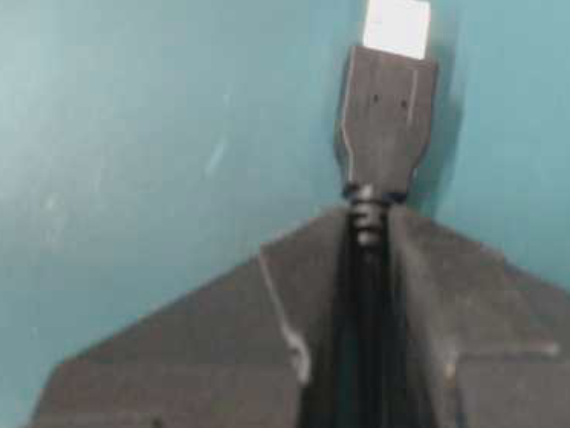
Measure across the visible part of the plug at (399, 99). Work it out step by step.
Physical span ~ 1.5 cm
Edges: (343, 91), (432, 104)
Span in the image = sqrt((432 - 343)**2 + (104 - 91)**2) = 90 px
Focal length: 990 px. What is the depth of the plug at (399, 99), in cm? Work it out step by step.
Depth = focal length * physical span / span in the image = 990 * 1.5 / 90 = 16.5 cm
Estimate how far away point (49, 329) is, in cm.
13.9
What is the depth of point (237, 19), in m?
0.158
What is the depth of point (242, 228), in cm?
14.7
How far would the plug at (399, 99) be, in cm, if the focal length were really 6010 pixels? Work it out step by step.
Depth = focal length * physical span / span in the image = 6010 * 1.5 / 90 = 100.2 cm
